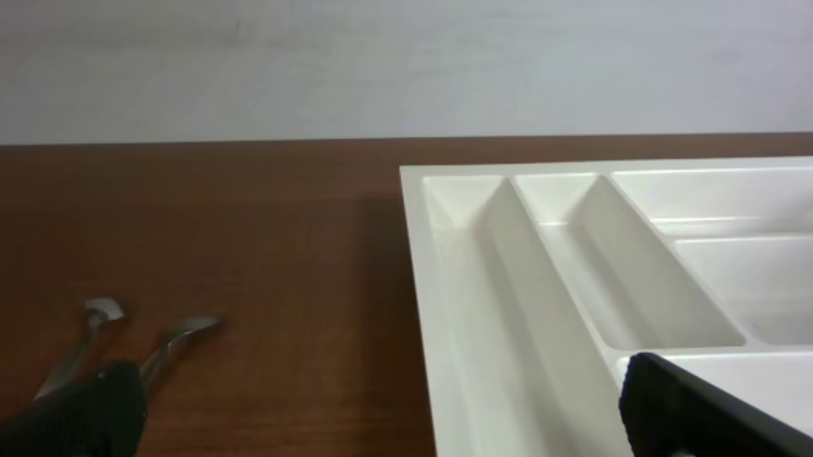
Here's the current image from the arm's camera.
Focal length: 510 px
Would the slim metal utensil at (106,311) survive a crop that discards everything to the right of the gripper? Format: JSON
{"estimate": "yes"}
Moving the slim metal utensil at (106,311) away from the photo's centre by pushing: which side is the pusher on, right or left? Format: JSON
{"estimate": "right"}
